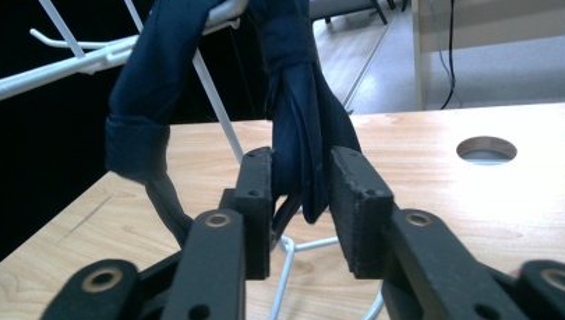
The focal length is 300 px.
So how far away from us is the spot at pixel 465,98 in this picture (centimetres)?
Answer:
146.9 cm
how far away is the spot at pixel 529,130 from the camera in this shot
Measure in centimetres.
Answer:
30.7 cm
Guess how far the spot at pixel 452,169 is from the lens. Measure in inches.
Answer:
11.6 in
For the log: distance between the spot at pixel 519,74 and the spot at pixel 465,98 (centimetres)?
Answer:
30.0 cm
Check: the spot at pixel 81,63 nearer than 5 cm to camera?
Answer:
nope
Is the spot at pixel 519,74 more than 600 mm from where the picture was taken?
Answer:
yep
